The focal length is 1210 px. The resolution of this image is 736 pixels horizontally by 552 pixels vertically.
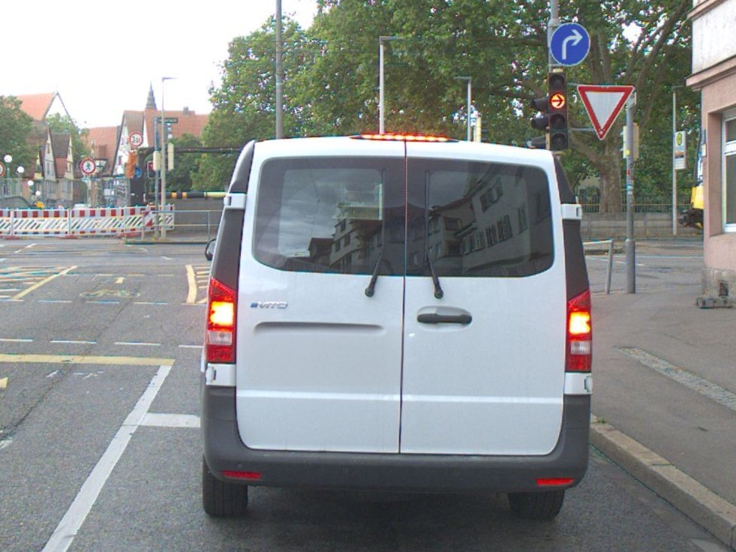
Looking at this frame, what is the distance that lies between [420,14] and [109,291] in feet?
82.8

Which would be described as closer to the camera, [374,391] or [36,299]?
[374,391]

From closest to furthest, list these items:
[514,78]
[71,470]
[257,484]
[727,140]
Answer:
1. [257,484]
2. [71,470]
3. [727,140]
4. [514,78]

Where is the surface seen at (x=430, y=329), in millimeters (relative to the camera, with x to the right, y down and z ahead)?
(280, 230, 5469)

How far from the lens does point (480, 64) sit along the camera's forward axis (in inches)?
1674

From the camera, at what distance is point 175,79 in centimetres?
3999

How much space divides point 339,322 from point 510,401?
841 mm

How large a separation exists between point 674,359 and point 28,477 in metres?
7.40

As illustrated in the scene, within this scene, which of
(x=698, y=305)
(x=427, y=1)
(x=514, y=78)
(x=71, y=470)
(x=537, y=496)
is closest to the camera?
(x=537, y=496)

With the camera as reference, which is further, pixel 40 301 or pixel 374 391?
pixel 40 301

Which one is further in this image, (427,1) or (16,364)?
(427,1)

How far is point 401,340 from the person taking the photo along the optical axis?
5.46 metres

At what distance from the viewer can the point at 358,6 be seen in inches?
1713

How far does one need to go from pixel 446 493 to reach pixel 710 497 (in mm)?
1811

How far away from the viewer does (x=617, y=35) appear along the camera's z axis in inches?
1734

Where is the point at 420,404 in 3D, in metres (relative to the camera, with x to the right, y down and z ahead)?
(0.24, 0.55, 5.45)

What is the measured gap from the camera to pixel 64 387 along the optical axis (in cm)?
1017

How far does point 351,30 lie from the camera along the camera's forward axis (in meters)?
44.8

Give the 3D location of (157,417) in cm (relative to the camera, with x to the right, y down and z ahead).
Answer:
(-154, 99, 890)

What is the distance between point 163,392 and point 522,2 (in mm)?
37650

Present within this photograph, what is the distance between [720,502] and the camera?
6470mm

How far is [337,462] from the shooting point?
17.7 ft

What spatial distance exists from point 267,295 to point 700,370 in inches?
288
